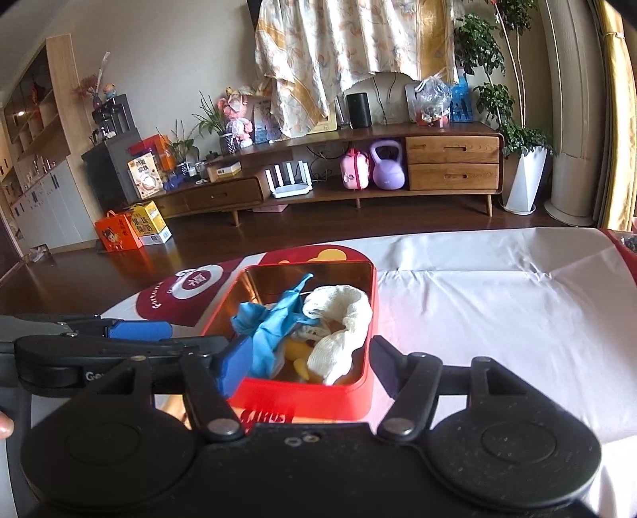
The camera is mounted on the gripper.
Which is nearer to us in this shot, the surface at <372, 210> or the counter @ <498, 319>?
counter @ <498, 319>
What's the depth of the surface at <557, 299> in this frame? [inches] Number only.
11.6
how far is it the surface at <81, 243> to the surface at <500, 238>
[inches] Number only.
136.2
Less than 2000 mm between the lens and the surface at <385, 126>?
Yes
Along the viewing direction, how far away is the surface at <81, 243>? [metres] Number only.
2.454
